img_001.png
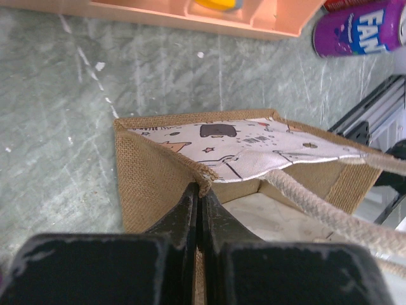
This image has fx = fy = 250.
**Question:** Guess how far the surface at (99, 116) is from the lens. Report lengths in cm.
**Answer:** about 23.9 cm

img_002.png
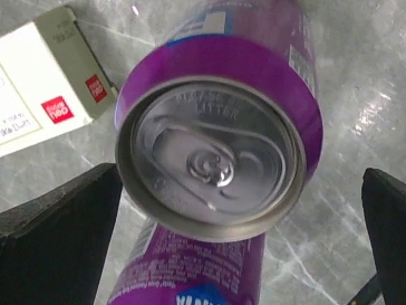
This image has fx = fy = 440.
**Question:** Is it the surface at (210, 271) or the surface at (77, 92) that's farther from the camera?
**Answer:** the surface at (77, 92)

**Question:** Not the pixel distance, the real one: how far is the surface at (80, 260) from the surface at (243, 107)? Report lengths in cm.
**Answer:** about 6.0 cm

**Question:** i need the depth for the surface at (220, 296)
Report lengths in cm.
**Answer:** about 17.6 cm

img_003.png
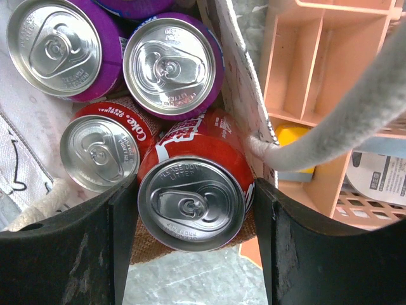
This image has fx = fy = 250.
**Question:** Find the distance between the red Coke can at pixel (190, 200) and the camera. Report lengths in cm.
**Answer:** about 12.1 cm

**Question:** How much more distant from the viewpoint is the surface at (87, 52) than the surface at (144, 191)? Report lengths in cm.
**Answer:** about 2.0 cm

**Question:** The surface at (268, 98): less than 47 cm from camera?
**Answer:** yes

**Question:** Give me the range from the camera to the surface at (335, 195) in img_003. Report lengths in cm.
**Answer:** about 20.3 cm

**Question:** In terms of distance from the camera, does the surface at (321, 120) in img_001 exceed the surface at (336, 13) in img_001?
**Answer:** yes

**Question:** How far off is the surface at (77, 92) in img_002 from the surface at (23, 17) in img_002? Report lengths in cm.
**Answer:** about 5.9 cm

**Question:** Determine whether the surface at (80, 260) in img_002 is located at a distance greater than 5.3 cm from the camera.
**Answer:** yes

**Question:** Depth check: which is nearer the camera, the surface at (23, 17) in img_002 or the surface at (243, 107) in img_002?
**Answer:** the surface at (243, 107) in img_002

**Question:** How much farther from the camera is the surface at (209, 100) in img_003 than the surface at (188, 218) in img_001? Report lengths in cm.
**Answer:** 6.1 cm

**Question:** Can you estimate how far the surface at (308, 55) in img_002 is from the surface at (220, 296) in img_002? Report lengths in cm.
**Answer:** about 9.9 cm

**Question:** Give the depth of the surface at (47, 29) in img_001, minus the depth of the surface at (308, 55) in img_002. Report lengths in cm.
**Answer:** 5.1 cm

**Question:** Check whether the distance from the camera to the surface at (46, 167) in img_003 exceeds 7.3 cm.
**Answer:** yes

